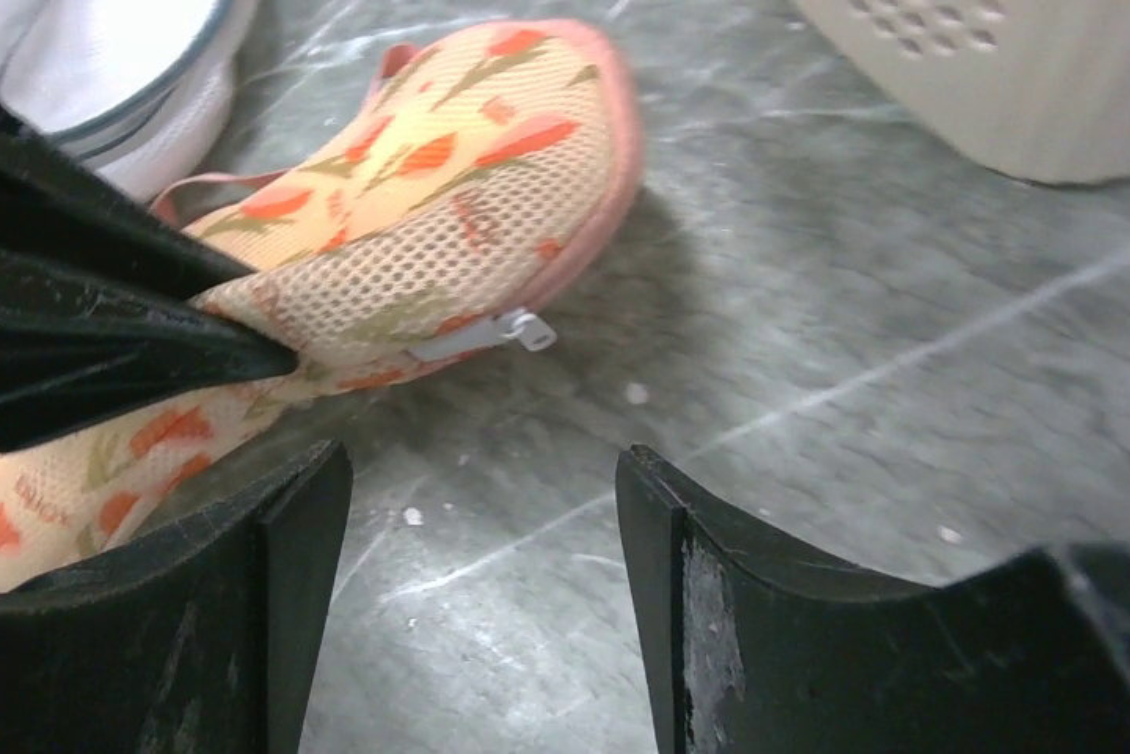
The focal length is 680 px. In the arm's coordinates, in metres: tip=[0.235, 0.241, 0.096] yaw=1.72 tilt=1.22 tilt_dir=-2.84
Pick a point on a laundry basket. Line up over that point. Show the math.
Laundry basket: pixel (1025, 77)
Where the gripper would land: (601, 507)
Error right in the picture ≈ 0.123 m
Error up in the picture ≈ 0.085 m
Picture right, in the arm's axes = (cos(yaw), sin(yaw)) = (cos(1.72), sin(1.72)) = (-0.149, 0.989)
Picture up, in the arm's axes = (-sin(yaw), cos(yaw)) = (-0.989, -0.149)
Move = error right × picture right + error up × picture up = 0.123 × (-0.149, 0.989) + 0.085 × (-0.989, -0.149) = (-0.102, 0.109) m
New position = tip + move = (0.235, 0.241) + (-0.102, 0.109) = (0.133, 0.350) m
Distance to move = √((-0.102)² + 0.109²) = 0.149 m
Lined up before the move (within 0.02 m)? 0.149 ≥ 0.02, so no
